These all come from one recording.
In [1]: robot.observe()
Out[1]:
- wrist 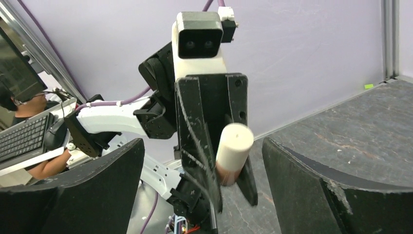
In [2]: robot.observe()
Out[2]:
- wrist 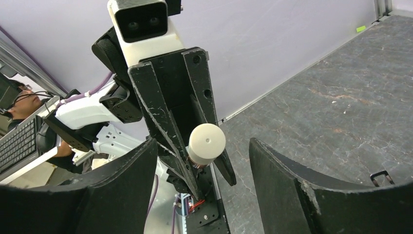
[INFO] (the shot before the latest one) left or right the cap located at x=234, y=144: right
